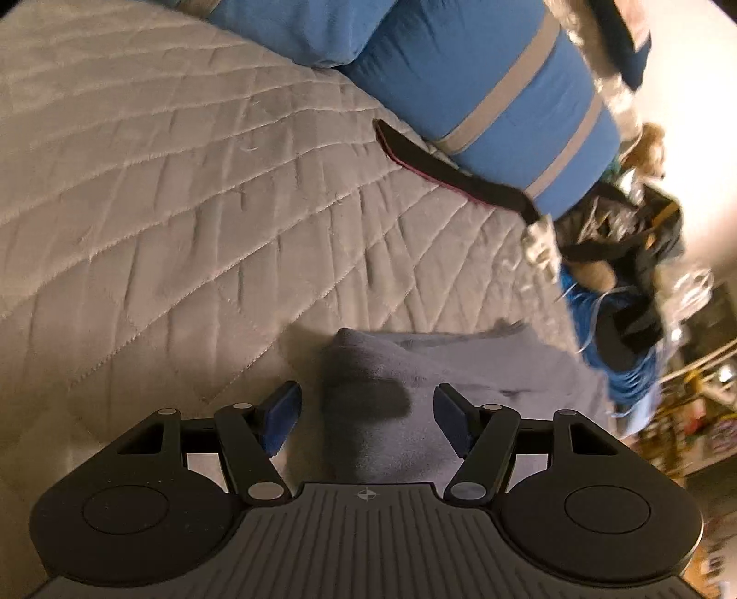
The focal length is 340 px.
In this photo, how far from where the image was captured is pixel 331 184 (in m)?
0.239

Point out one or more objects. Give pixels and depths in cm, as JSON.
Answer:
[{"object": "beige quilted bedspread", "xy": [184, 208], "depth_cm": 15.9}, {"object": "dark strap", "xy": [442, 171], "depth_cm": 42.5}]

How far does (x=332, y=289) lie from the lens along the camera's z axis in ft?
0.674

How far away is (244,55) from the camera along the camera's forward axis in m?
0.251

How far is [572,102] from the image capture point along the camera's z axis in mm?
431

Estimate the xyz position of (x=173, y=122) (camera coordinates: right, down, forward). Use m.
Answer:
(-0.125, -0.122, 0.174)

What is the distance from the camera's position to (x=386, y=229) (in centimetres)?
28.2

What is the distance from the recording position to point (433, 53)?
0.335 m

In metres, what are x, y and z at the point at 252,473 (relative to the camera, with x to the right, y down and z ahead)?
(-0.024, 0.035, 0.065)

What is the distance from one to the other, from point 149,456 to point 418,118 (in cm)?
47.7

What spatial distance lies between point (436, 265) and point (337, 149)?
141 mm

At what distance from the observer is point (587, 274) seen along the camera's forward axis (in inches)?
26.07

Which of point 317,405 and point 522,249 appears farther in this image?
point 522,249

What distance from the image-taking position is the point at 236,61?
0.240 meters

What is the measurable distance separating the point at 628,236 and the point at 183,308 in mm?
905

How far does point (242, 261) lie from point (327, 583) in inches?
6.30

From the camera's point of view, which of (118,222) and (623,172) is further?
(623,172)

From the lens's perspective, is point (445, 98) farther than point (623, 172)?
No
